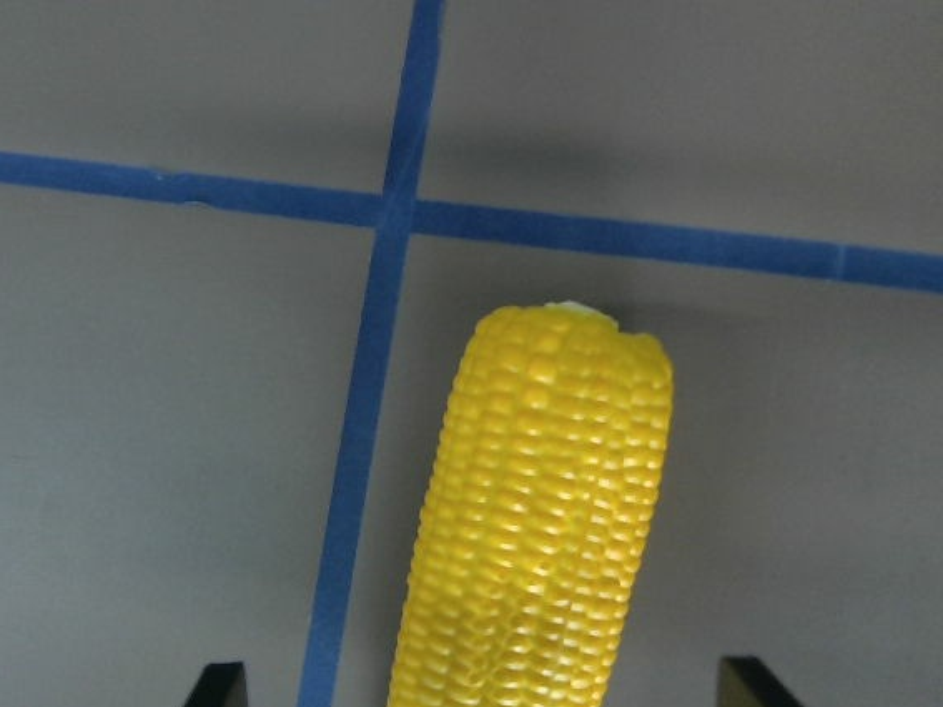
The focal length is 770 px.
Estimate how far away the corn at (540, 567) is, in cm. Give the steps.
Actual size: about 4.9 cm
Endpoints: (418, 537), (630, 589)
Size in the image = sqrt((630 - 418)^2 + (589 - 537)^2) = 218 px
Depth = focal length * actual size / size in the image = 770 * 4.9 / 218 = 17.3 cm
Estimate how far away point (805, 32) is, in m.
0.200
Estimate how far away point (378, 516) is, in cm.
21.2
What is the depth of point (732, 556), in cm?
19.6
